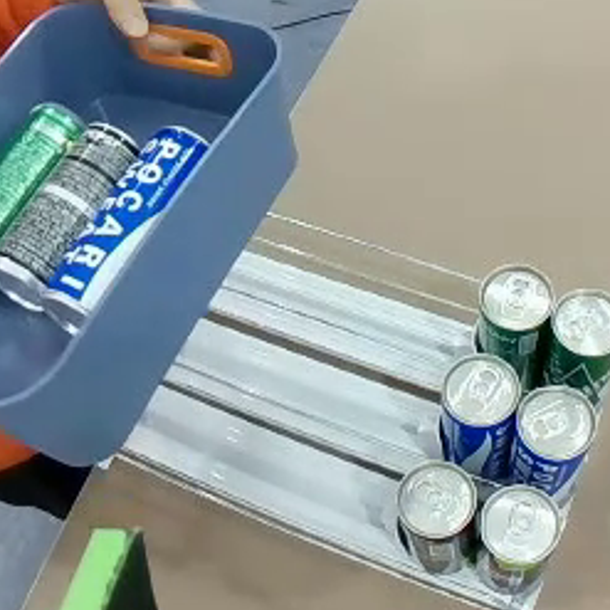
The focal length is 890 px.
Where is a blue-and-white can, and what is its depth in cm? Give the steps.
Pixel: (480, 391)
Edges: (442, 410), (512, 421)
Apparent span = sqrt((512 - 442)^2 + (421 - 410)^2) = 71 px
Actual span: about 4.6 cm
Distance from the camera = focal length * actual span / apparent span = 890 * 4.6 / 71 = 57.7 cm
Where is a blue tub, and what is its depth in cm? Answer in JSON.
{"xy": [70, 393], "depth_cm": 44.0}
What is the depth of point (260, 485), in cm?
68.5
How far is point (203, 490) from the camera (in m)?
0.687
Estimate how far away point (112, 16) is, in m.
0.580
